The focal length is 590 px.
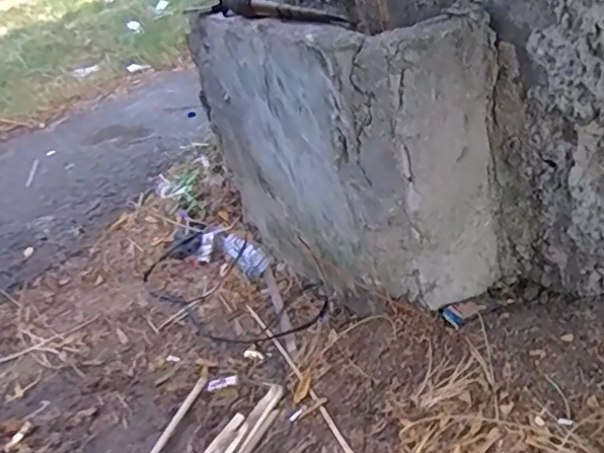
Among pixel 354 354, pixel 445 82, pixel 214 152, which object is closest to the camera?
pixel 445 82

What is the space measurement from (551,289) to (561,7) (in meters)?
0.539

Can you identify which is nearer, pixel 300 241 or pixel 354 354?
pixel 354 354

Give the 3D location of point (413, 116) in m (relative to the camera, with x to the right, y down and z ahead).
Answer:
(0.179, -0.177, 0.920)

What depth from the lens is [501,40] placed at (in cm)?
93.1

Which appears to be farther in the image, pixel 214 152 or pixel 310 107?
pixel 214 152

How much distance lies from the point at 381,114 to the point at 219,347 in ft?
2.170

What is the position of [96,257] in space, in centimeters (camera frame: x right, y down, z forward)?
(-52.1, 7.7, 167.4)

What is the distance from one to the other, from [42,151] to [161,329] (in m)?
1.155

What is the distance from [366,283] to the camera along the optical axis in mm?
1164

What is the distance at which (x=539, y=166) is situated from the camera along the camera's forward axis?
974 mm

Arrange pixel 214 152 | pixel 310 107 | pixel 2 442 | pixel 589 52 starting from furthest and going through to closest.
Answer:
pixel 214 152
pixel 2 442
pixel 310 107
pixel 589 52

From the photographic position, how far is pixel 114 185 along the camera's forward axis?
75.77 inches

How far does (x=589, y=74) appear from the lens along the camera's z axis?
32.11 inches

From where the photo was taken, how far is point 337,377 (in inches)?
44.23

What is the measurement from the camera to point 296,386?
1138 millimetres

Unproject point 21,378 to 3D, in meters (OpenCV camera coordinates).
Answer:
(-0.584, 0.320, 1.415)

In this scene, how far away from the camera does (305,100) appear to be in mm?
1044

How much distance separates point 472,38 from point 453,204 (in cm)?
29.1

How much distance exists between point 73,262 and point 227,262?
42.9cm

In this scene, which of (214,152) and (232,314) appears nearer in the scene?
(232,314)

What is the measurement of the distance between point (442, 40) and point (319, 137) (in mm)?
280

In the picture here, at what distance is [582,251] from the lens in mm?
994
